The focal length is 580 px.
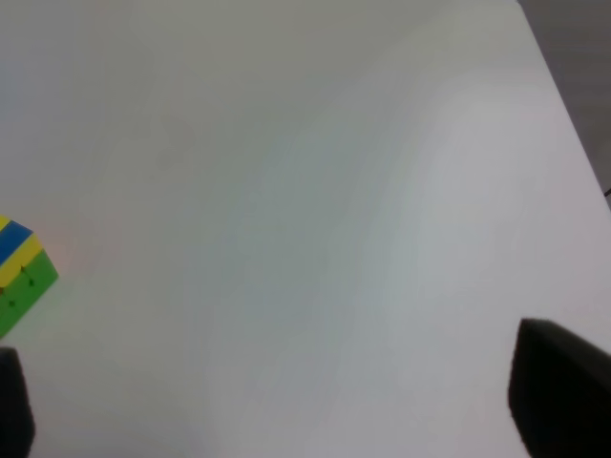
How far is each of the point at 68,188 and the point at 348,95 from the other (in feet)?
0.852

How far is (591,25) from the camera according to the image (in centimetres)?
154.4

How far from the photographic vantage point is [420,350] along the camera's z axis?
40.8cm

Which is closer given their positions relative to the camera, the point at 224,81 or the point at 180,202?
the point at 180,202

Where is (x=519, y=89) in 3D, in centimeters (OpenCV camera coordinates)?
(20.3, -14.8, 57.4)

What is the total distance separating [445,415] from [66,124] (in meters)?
0.381

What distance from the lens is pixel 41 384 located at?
1.229 feet

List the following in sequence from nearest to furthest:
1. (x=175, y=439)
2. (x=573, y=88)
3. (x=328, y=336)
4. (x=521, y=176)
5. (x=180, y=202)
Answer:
1. (x=175, y=439)
2. (x=328, y=336)
3. (x=180, y=202)
4. (x=521, y=176)
5. (x=573, y=88)

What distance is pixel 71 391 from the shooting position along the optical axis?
0.373 meters

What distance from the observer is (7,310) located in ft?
1.255

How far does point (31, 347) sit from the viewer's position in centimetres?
38.7

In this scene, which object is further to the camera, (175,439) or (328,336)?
(328,336)

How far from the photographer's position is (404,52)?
0.592m

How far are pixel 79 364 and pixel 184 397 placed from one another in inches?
2.85

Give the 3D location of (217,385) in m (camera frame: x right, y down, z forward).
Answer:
(-0.061, 0.094, 0.383)

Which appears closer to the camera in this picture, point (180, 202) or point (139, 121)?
point (180, 202)

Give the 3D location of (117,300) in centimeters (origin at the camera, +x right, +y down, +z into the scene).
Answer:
(-13.5, 4.1, 41.2)

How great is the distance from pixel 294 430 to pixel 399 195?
21.3 centimetres

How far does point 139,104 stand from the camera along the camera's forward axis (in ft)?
1.707

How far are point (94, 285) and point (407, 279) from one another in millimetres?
226

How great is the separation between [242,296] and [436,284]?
0.145m

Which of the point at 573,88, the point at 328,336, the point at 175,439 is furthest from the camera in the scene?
the point at 573,88

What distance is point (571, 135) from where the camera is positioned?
21.30 inches
